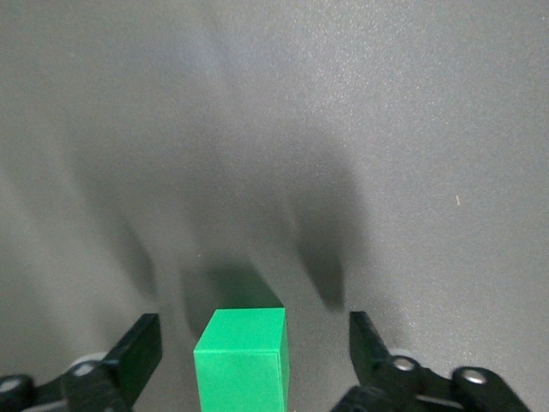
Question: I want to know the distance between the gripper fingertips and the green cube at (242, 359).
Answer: I estimate 4.1 centimetres.

